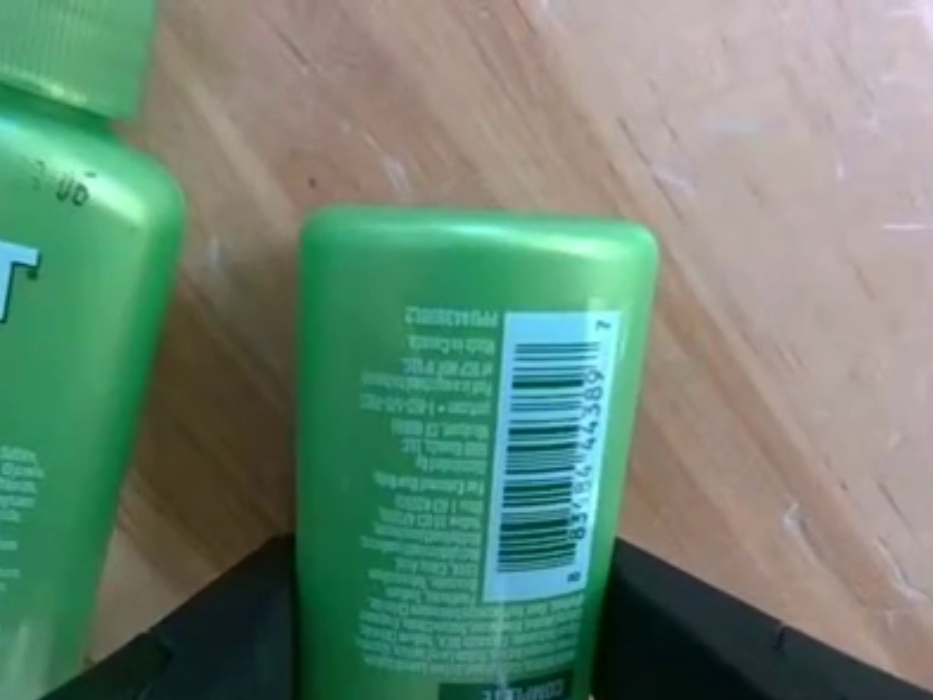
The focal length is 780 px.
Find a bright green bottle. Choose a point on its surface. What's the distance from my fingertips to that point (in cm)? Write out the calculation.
Where the fingertips would meet: pixel (451, 561), depth ~ 10.9 cm
Bright green bottle: pixel (473, 321), depth ~ 7.3 cm
Forward = object depth - fingertip depth = 7.3 - 10.9 = -3.6 cm
Right of the fingertips ~ -0.1 cm
Down from the fingertips ~ -2.9 cm
Total distance = sqrt(forward**2 + right**2 + down**2) = sqrt((-3.6)**2 + (-0.1)**2 + (-2.9)**2) = 4.6 cm
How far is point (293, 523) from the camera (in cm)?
10.8
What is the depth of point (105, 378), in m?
0.083
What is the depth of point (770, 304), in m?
0.101
